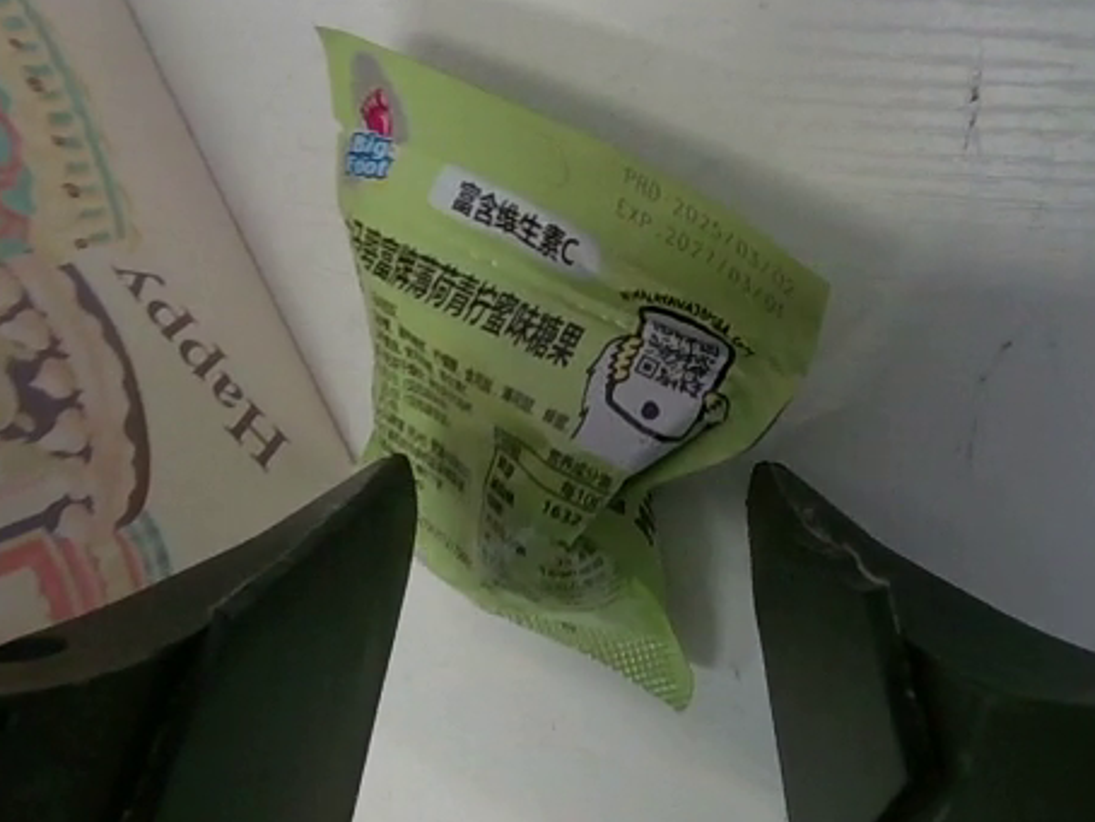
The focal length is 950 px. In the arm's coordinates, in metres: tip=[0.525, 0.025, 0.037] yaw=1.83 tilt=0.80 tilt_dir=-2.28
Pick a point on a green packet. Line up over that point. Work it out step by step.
Green packet: at (589, 333)
Spot straight below the gripper: (580, 483)
Error right in the image ~ 0.006 m
Error up in the image ~ 0.026 m
Image right, in the arm's axes = (cos(yaw), sin(yaw)) = (cos(1.83), sin(1.83)) = (-0.256, 0.967)
Image up, in the arm's axes = (-sin(yaw), cos(yaw)) = (-0.967, -0.256)
Move = error right * image right + error up * image up = 0.006 * (-0.256, 0.967) + 0.026 * (-0.967, -0.256) = (-0.027, -0.001) m
Target = tip + move = (0.525, 0.025) + (-0.027, -0.001) = (0.498, 0.024) m
Length of the move = sqrt((-0.027)**2 + (-0.001)**2) = 0.027 m
Lined up to begin with (within 0.02 m)? 0.027 >= 0.02, so no
